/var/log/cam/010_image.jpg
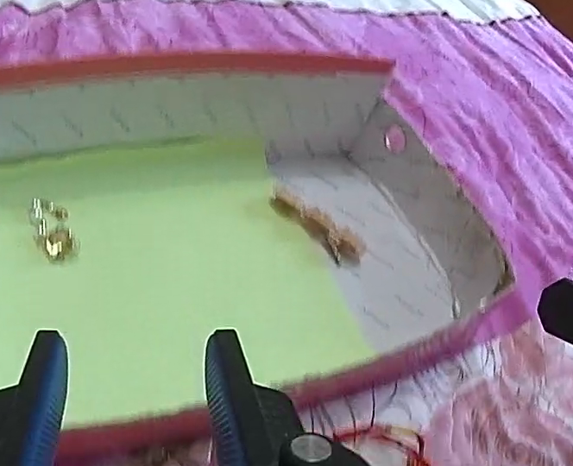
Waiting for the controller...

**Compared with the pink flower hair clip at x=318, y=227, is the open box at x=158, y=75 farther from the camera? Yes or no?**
No.

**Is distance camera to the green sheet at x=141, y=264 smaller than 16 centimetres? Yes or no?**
No.

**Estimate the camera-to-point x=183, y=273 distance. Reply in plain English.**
Depth: 26.6 centimetres.

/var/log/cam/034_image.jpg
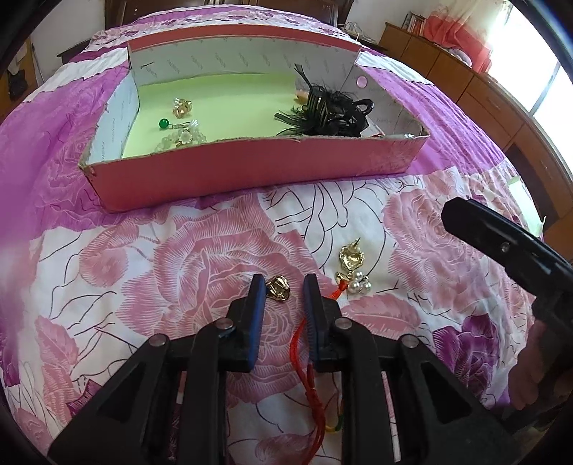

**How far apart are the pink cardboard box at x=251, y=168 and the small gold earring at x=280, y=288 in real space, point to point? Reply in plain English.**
Somewhere around 7.2 centimetres.

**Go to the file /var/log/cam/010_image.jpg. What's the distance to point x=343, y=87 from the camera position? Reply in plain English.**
Looks like 31.6 centimetres.

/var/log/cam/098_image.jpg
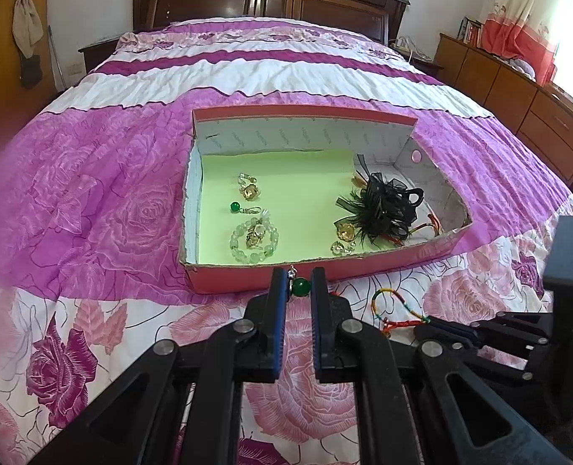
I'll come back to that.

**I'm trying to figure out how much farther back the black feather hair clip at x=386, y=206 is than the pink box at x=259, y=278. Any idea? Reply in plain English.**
by 4.0 centimetres

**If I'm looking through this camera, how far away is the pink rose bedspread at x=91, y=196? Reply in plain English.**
Maybe 22.8 centimetres.

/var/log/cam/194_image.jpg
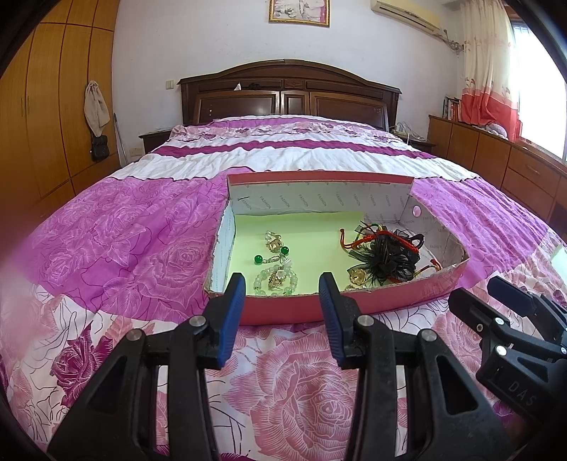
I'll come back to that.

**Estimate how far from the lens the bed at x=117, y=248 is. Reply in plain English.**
It's roughly 23.2 centimetres from the lens.

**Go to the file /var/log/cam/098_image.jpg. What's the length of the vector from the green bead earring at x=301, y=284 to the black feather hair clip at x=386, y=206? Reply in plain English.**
Close to 14.7 centimetres.

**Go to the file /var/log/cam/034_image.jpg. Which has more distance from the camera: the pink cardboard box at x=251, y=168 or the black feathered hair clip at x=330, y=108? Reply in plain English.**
The black feathered hair clip is more distant.

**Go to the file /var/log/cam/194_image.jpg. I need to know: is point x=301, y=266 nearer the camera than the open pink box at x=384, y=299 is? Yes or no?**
No.

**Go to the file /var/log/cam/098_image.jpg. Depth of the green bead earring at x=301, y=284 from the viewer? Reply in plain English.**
Somewhere near 12.0 centimetres.

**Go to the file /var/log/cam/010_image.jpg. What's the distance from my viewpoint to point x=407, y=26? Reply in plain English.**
Close to 61.5 centimetres.

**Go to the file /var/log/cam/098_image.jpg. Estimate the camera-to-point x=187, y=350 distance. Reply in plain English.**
Looks like 7.2 centimetres.

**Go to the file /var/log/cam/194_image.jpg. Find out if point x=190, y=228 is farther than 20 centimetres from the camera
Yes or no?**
Yes.

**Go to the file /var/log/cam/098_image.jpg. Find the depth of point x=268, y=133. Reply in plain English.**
27.2 centimetres.

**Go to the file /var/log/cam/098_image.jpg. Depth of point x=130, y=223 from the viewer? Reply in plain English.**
About 23.0 centimetres from the camera.

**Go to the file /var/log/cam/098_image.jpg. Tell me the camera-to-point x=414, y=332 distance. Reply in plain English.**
Its depth is about 18.8 centimetres.

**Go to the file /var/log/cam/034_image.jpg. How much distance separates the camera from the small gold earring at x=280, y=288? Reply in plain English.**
I'd say 11.8 centimetres.

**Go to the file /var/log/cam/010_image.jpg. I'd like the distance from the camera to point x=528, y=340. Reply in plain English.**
Maybe 30.3 centimetres.

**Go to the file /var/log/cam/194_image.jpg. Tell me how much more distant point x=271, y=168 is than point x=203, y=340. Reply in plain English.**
I'd say 47.2 centimetres.

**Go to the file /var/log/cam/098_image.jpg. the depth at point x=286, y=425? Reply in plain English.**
Around 14.0 centimetres.

